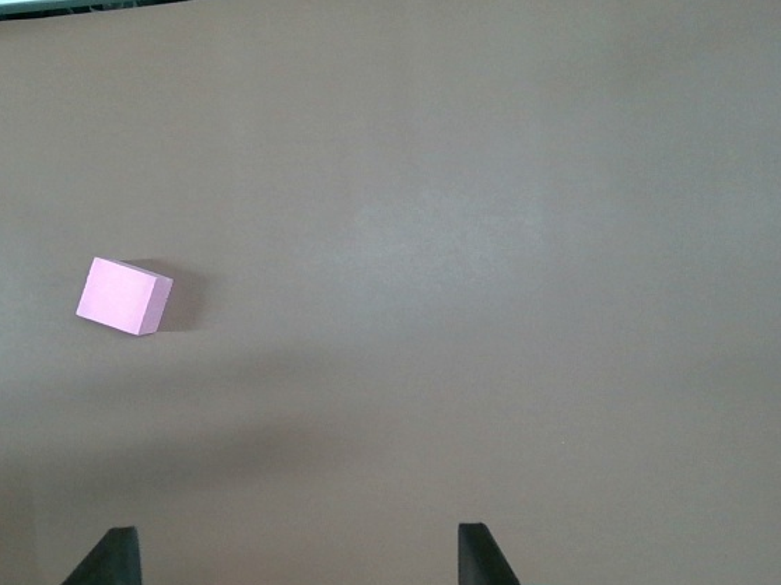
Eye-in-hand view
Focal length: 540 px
Robot, how far are your fingertips from the pink cube located at (126, 297) in cm? Just the number.
41.0
